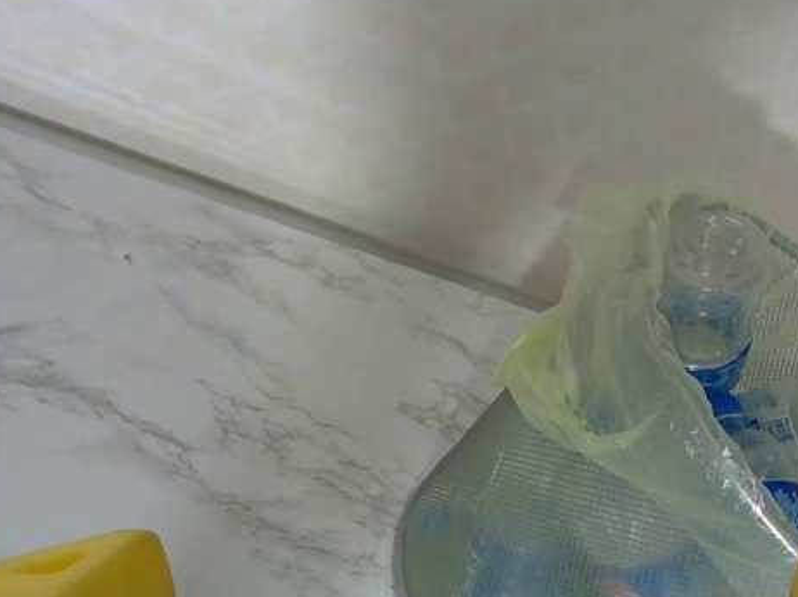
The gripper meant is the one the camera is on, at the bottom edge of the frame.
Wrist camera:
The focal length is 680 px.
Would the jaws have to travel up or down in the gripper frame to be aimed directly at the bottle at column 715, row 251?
Down.

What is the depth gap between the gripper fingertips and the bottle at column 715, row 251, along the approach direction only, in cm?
32.8 cm.

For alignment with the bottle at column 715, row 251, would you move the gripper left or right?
Right.

